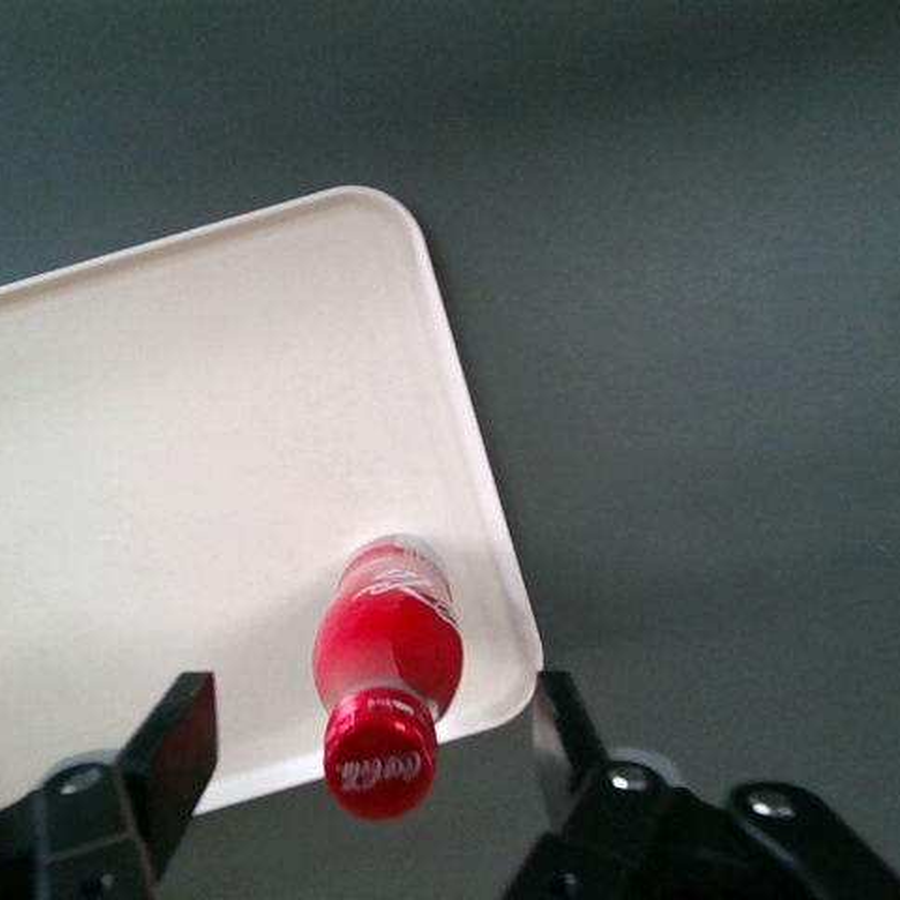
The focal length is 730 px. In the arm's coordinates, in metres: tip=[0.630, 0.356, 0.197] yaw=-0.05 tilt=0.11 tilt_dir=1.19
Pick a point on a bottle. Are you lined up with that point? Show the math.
Bottle: pixel (389, 642)
Where the gripper would land: (373, 623)
Gap right in the image ≈ 0.005 m
Gap up in the image ≈ -0.004 m
Image right, in the arm's axes = (cos(yaw), sin(yaw)) = (cos(-0.05), sin(-0.05)) = (0.999, -0.050)
Image up, in the arm's axes = (-sin(yaw), cos(yaw)) = (0.050, 0.999)
Move = gap right · image right + gap up · image up = 0.005 · (0.999, -0.050) + (-0.004) · (0.050, 0.999) = (0.005, -0.004) m
Goal = tip + move = (0.630, 0.356) + (0.005, -0.004) = (0.635, 0.352) m
Distance to move = √(0.005² + (-0.004)²) = 0.006 m
Lined up (within 0.02 m)? 0.006 < 0.02, so yes
